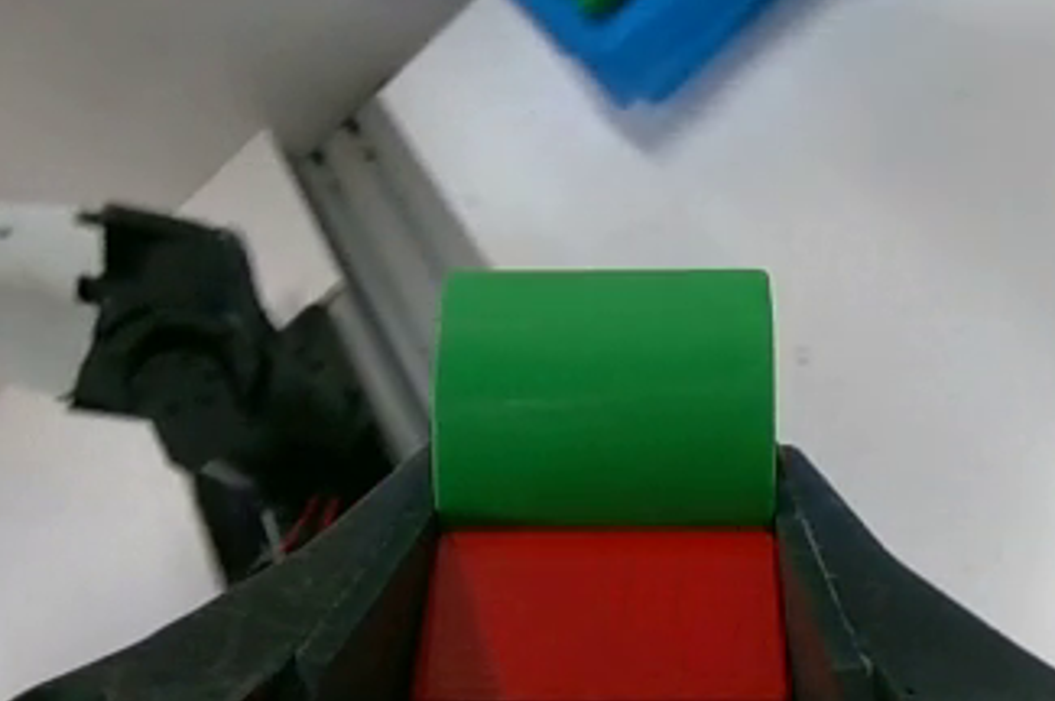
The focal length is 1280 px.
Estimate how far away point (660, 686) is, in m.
0.104
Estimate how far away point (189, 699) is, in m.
0.075
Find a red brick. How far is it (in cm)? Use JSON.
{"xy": [602, 624], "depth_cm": 10.9}
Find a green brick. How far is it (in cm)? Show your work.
Position in the image: (605, 387)
Edge pixels: (433, 399), (774, 399)
Span in pixels = 774 − 433 = 341 px
Actual span ≈ 3.2 cm
Distance from the camera = focal length × actual span / span in pixels = 1280 × 3.2 / 341 = 12.0 cm
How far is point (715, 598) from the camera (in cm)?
11.1
